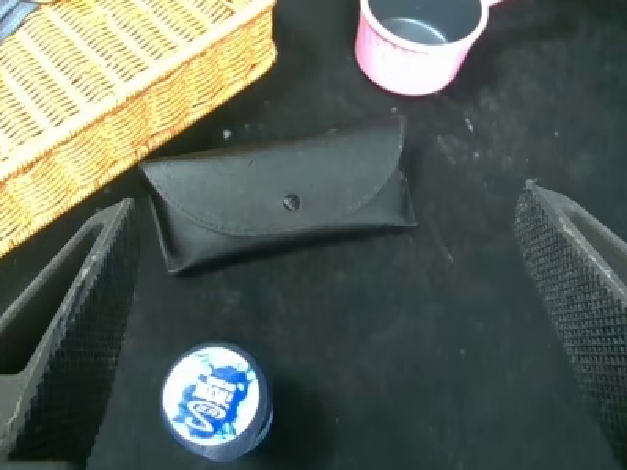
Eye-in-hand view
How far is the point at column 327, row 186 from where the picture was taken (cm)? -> 31.5 cm
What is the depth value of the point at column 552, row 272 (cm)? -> 10.9 cm
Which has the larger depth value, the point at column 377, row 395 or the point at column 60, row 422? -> The point at column 377, row 395
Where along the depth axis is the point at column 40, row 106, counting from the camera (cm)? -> 34.9 cm
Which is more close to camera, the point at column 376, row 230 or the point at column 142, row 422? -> The point at column 142, row 422
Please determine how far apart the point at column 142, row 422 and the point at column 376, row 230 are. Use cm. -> 18.3 cm
